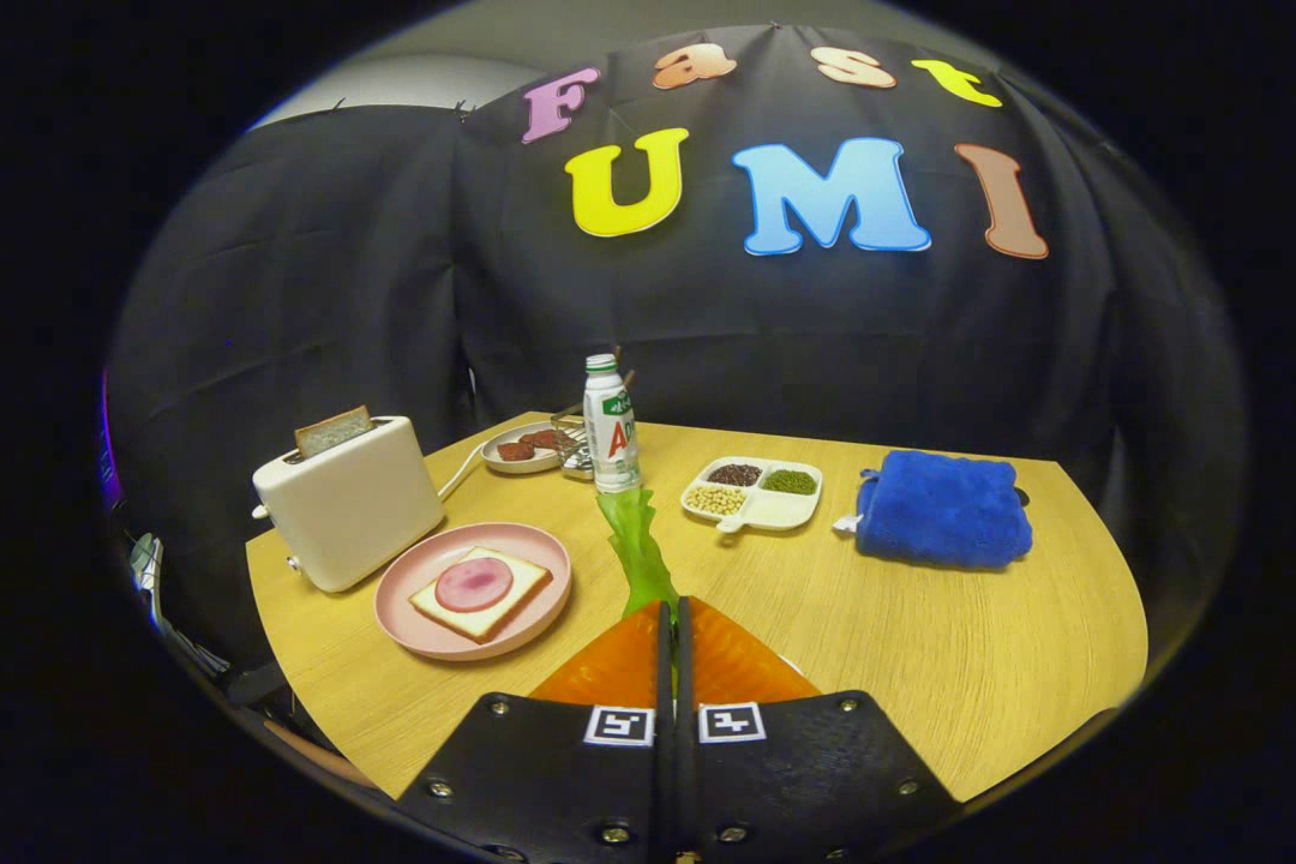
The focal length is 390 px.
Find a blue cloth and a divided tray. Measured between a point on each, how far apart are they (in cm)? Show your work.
Blue cloth: pixel (943, 509), depth: about 31.7 cm
Divided tray: pixel (754, 492), depth: about 48.0 cm
Offset across the image: about 16.4 cm
Depth offset = 48.0 - 31.7 = 16.3 cm
Straight-line distance = sqrt(offset across the image^2 + depth offset^2) = sqrt(16.4^2 + 16.3^2) = 23.1 cm
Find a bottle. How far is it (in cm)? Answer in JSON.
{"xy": [612, 426], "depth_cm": 49.1}
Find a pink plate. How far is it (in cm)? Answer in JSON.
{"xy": [409, 618], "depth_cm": 27.2}
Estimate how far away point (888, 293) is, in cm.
59.6
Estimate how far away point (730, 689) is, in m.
0.080
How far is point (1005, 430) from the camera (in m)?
0.597
